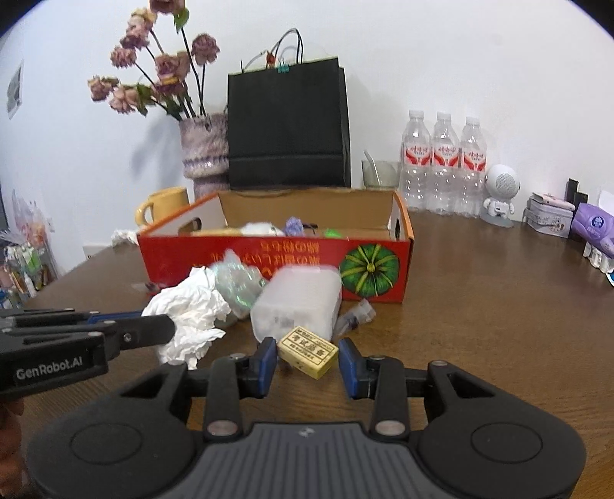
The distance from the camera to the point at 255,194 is 19.4 in.
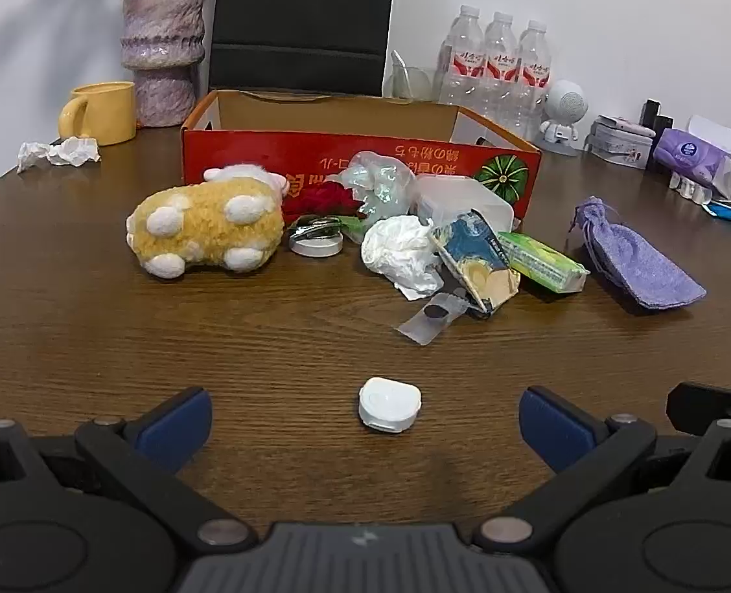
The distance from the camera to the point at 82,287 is 11.1 in.
